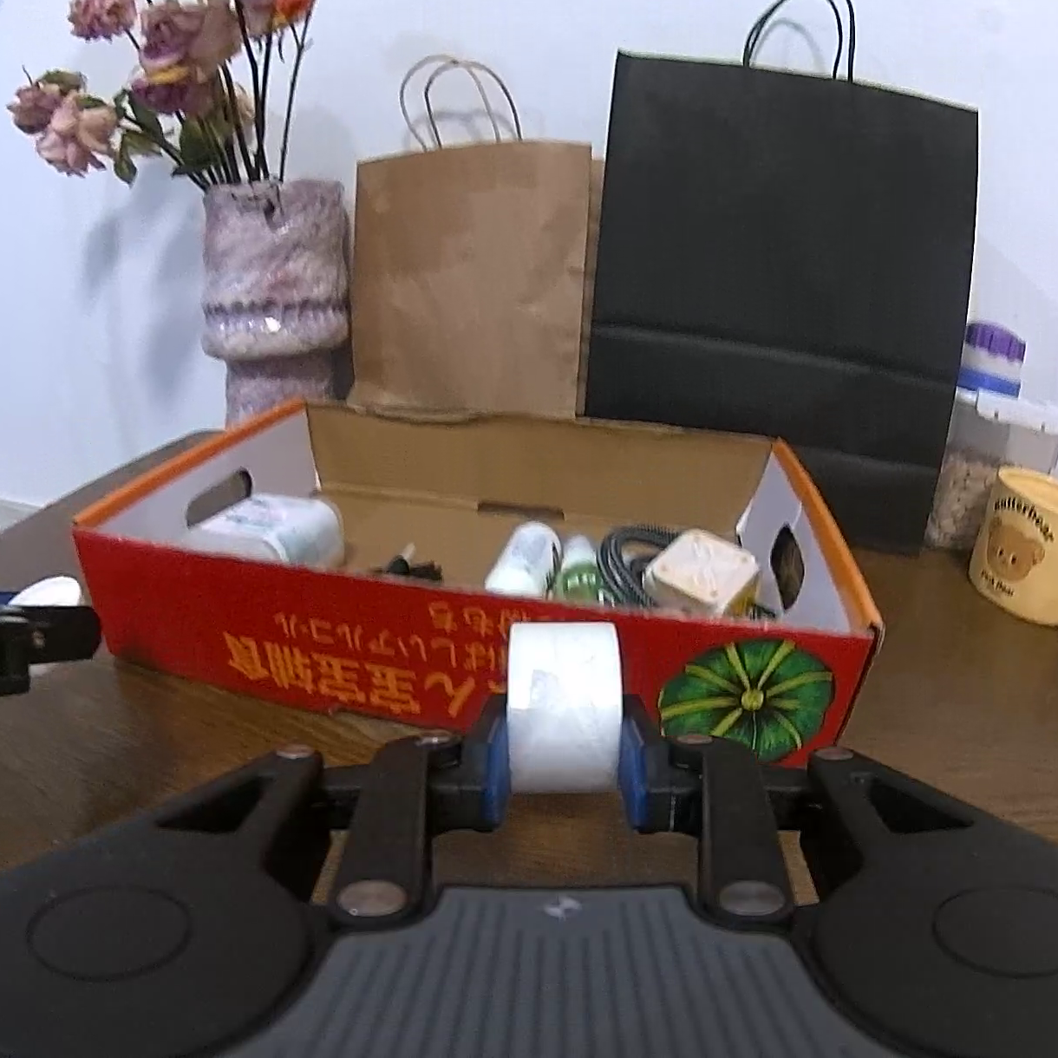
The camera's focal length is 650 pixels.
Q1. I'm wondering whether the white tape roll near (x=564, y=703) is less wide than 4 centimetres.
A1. yes

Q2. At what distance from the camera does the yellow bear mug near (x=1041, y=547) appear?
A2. 326 millimetres

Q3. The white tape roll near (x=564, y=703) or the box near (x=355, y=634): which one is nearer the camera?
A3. the white tape roll

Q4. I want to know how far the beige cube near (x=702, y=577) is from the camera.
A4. 289 millimetres

